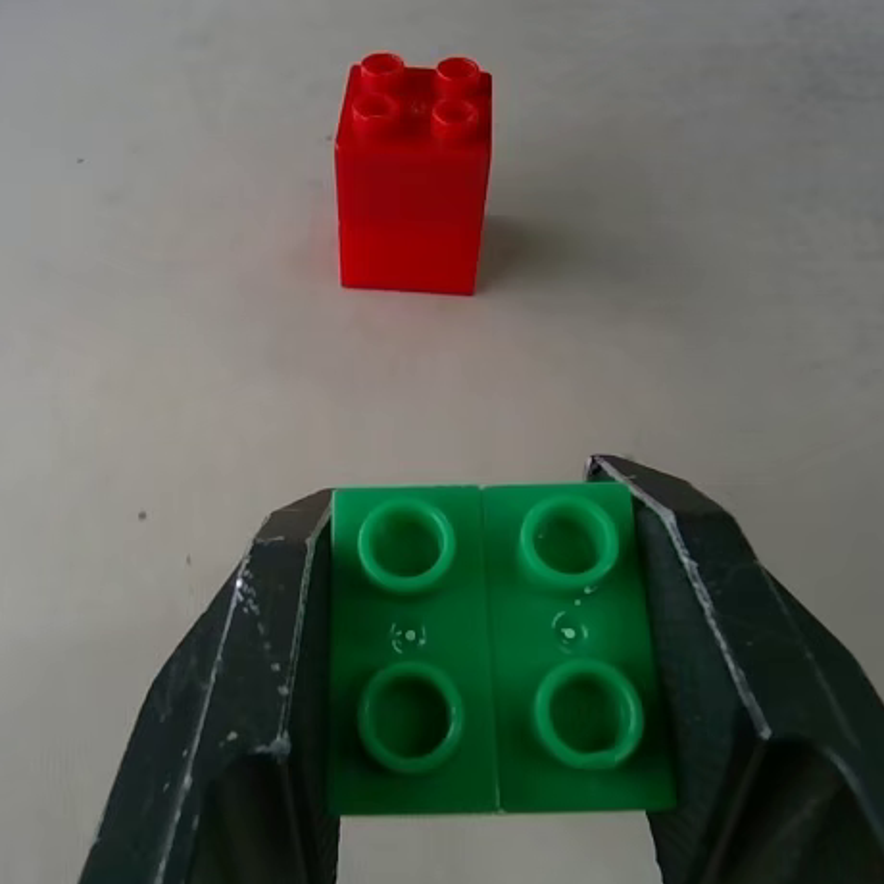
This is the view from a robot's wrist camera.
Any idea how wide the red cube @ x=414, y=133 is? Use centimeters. 3.0 centimeters.
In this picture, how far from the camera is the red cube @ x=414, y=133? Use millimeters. 151 millimeters.
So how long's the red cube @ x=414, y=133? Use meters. 0.045 meters.
